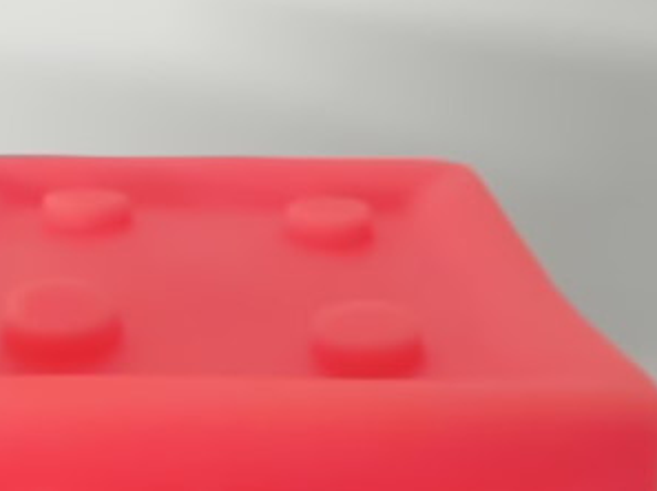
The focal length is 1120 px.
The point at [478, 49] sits 25cm from the camera.
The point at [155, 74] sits 25cm from the camera.
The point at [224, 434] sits 7cm from the camera.
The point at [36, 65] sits 25cm from the camera.
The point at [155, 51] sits 25cm from the camera.
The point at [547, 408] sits 7cm from the camera.
